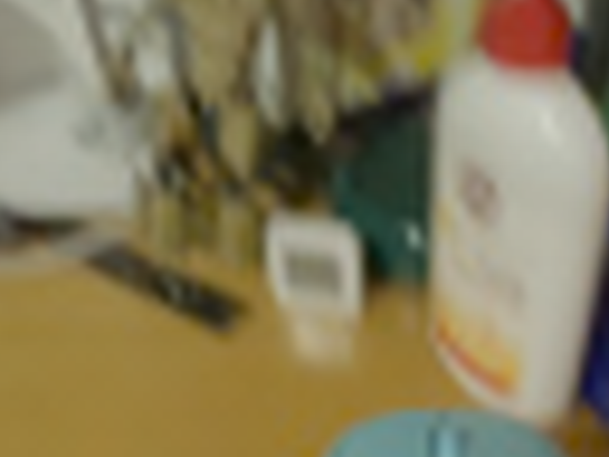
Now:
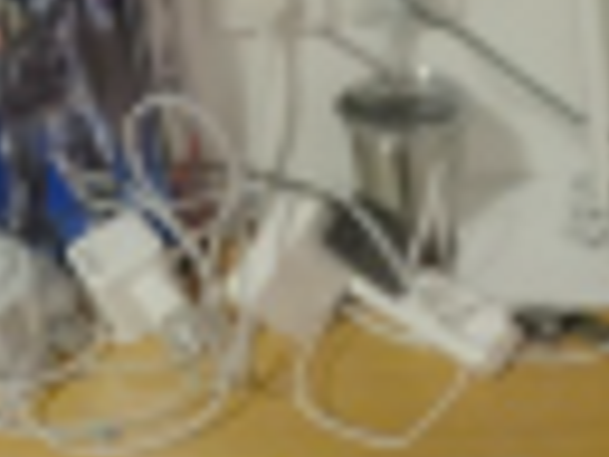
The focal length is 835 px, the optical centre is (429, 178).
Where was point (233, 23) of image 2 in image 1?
out of view
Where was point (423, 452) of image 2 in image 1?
out of view
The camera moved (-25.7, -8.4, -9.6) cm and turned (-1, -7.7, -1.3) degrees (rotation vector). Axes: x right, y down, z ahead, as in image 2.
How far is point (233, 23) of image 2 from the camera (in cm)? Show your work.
In image 1: out of view, so can't triangulate
Depth by eye ≈ 59.1 cm
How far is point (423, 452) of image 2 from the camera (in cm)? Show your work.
In image 1: out of view, so can't triangulate
Depth by eye ≈ 48.2 cm
